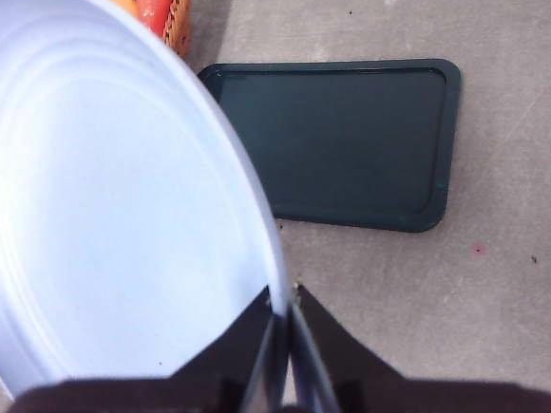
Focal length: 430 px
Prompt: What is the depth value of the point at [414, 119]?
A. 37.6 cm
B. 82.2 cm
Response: A. 37.6 cm

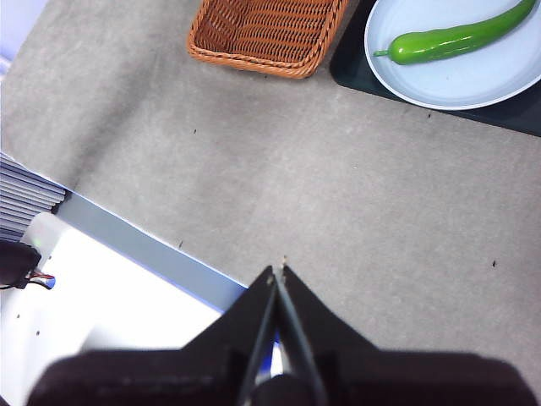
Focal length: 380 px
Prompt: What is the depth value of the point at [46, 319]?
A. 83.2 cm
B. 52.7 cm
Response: B. 52.7 cm

